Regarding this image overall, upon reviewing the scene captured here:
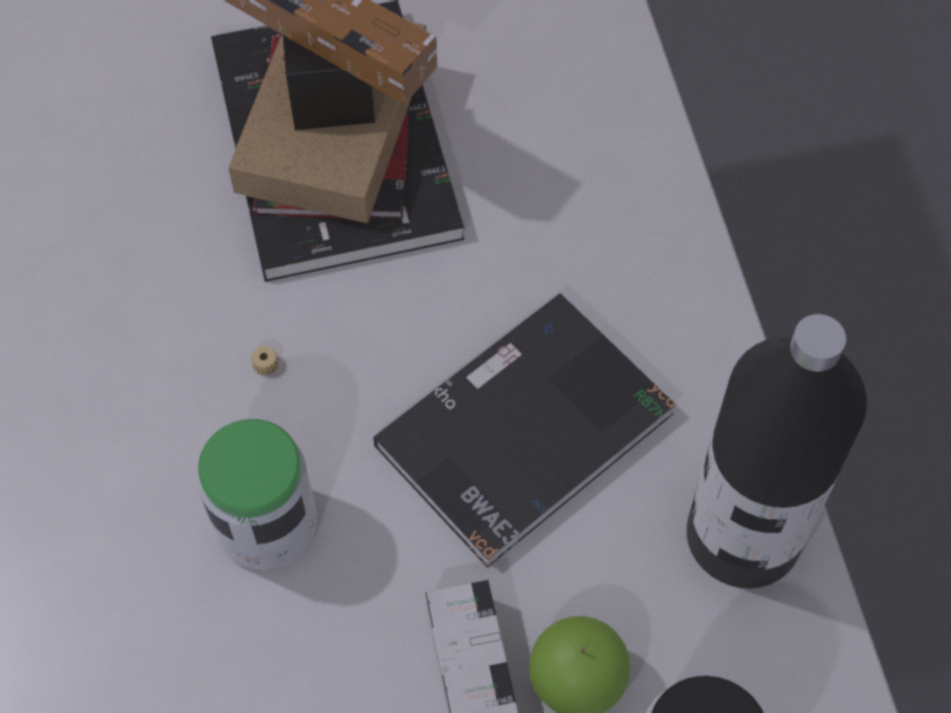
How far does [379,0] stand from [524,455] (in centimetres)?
47.7

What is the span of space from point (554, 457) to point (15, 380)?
1.419ft

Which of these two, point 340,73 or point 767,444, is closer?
point 767,444

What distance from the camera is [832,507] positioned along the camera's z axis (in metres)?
2.06

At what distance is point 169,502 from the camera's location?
125.9cm

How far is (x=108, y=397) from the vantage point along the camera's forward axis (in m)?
1.30

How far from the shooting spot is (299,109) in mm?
1314

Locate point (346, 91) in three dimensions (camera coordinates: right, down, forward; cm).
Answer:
(-10.2, -20.9, 130.0)

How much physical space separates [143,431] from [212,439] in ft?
0.48

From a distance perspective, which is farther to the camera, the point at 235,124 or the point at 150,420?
the point at 235,124

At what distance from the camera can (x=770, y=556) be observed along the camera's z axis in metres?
1.17

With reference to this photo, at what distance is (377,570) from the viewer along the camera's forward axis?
123.3 cm

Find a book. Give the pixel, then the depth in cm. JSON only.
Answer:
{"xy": [523, 428], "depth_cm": 126.9}

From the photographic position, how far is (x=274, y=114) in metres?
1.35

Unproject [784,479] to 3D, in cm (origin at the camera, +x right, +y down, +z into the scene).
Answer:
(19.7, 7.9, 105.0)

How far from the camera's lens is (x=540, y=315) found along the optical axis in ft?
4.32

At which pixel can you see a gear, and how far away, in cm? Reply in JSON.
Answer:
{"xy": [264, 360], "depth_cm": 130.1}

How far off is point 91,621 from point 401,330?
33.2 cm

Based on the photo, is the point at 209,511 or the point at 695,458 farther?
the point at 695,458
